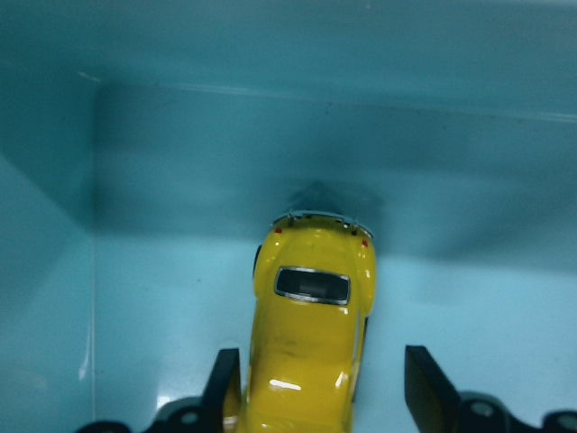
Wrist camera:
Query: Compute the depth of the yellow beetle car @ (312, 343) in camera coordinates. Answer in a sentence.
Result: It's about 0.144 m away.
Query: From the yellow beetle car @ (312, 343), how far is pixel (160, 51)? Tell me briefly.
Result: approx 0.108 m
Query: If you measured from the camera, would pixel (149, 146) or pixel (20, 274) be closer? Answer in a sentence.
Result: That would be pixel (20, 274).
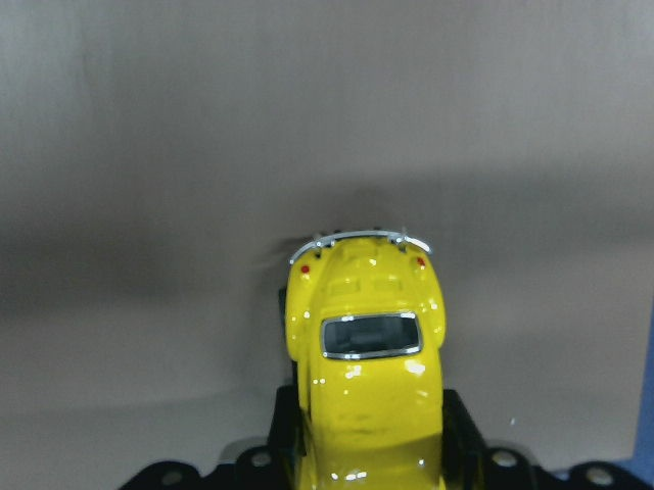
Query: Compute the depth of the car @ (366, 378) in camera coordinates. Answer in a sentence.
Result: It's about 0.125 m away.
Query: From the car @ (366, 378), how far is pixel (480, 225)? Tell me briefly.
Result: approx 0.063 m
